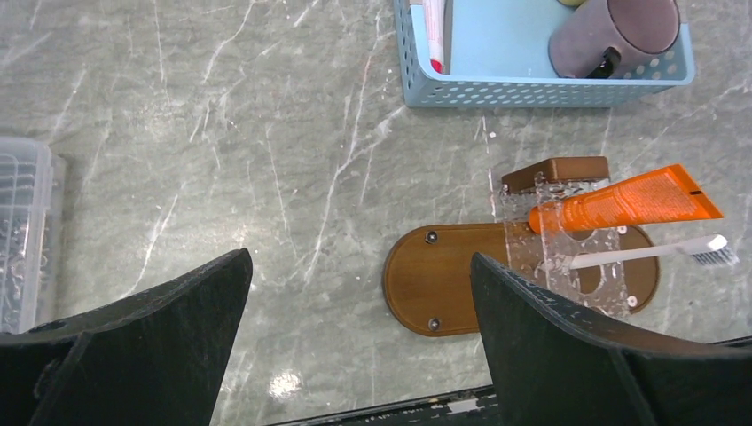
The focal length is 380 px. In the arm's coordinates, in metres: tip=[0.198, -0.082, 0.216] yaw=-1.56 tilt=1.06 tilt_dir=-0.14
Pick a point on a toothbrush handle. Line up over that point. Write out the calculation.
Toothbrush handle: pixel (591, 259)
Where the gripper would land: (308, 267)
Error right in the image ≈ 0.208 m
Error up in the image ≈ 0.007 m
Image right, in the arm's axes = (cos(yaw), sin(yaw)) = (cos(-1.56), sin(-1.56)) = (0.011, -1.000)
Image up, in the arm's axes = (-sin(yaw), cos(yaw)) = (1.000, 0.011)
Move = error right × image right + error up × image up = 0.208 × (0.011, -1.000) + 0.007 × (1.000, 0.011) = (0.009, -0.208) m
Target = tip + move = (0.198, -0.082) + (0.009, -0.208) = (0.207, -0.290) m
Length of the move = √(0.009² + (-0.208)²) = 0.208 m
Lined up already (within 0.02 m)? 0.208 ≥ 0.02, so no
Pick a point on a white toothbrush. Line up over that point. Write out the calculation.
White toothbrush: pixel (708, 248)
Where the gripper would land: (308, 267)
Error right in the image ≈ 0.187 m
Error up in the image ≈ 0.009 m
Image right, in the arm's axes = (cos(yaw), sin(yaw)) = (cos(-1.56), sin(-1.56)) = (0.011, -1.000)
Image up, in the arm's axes = (-sin(yaw), cos(yaw)) = (1.000, 0.011)
Move = error right × image right + error up × image up = 0.187 × (0.011, -1.000) + 0.009 × (1.000, 0.011) = (0.011, -0.187) m
Target = tip + move = (0.198, -0.082) + (0.011, -0.187) = (0.209, -0.269) m
Length of the move = √(0.011² + (-0.187)²) = 0.187 m
Lined up already (within 0.02 m)? 0.187 ≥ 0.02, so no
